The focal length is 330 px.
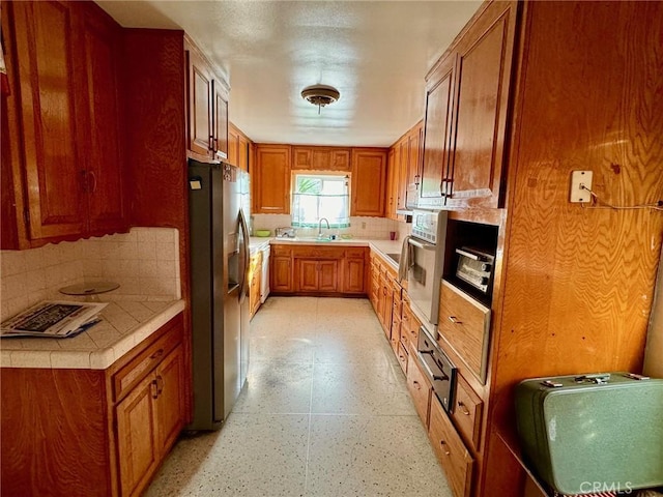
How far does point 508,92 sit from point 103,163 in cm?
187

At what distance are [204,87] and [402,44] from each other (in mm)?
1253

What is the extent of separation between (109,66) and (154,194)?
2.19 ft

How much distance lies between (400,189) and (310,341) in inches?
86.2

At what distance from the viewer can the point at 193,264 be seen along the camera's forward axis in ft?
6.47

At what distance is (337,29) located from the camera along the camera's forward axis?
1.70 meters

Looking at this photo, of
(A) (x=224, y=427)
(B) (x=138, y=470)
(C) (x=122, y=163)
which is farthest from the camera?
(A) (x=224, y=427)

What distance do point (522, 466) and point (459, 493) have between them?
0.39 m

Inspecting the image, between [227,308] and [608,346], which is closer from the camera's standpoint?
[608,346]

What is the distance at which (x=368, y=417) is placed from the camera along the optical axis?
227 centimetres

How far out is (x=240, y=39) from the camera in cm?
184

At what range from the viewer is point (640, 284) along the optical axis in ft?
4.30

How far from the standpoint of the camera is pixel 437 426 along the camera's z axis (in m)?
1.84

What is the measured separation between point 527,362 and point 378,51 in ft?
5.89

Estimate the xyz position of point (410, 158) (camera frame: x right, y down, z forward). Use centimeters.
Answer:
(90, -102, 373)

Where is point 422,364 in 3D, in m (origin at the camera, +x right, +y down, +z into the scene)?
(0.58, 0.75, 2.11)

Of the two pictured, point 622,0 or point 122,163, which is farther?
point 122,163

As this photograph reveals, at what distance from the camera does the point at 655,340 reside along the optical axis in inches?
52.2

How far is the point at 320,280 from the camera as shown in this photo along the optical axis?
4.91 metres

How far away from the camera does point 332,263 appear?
4871mm

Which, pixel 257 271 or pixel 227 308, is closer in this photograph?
pixel 227 308

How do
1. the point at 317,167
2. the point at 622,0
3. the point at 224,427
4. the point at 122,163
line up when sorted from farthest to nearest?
the point at 317,167
the point at 224,427
the point at 122,163
the point at 622,0

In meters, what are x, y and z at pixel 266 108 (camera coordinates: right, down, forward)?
(-0.62, -1.33, 3.12)
